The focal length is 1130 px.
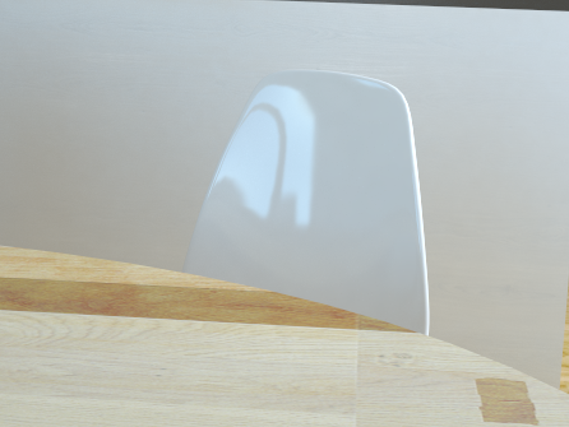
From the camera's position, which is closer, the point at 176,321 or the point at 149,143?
the point at 176,321

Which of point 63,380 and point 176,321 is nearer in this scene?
point 63,380

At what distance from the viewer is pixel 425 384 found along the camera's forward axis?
1162 millimetres

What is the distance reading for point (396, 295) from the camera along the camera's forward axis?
1753 millimetres

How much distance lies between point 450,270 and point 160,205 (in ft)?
2.31

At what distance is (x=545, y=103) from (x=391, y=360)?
4.85ft

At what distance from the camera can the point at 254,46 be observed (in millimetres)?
2559

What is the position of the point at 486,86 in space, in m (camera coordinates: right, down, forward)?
(0.46, -0.29, 2.55)

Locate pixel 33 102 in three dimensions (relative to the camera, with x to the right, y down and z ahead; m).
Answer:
(-0.59, -0.26, 2.64)

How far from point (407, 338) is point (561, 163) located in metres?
1.44

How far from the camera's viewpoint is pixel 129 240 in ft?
8.95

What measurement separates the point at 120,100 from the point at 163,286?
1.30 metres

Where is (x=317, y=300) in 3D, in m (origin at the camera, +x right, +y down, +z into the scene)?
(0.05, 0.14, 1.82)

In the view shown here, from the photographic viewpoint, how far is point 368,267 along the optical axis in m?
1.78

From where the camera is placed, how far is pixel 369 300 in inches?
70.0

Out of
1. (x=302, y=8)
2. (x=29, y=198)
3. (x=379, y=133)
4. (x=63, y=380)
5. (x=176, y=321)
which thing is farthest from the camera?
(x=29, y=198)

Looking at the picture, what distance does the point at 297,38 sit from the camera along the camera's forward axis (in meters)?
2.55

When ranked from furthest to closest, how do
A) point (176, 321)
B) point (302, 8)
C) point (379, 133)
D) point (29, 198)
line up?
point (29, 198), point (302, 8), point (379, 133), point (176, 321)

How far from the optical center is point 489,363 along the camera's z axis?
1209 mm

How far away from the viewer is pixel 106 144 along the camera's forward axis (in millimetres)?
2657

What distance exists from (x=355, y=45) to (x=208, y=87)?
1.16 feet

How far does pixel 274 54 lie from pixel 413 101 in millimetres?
336
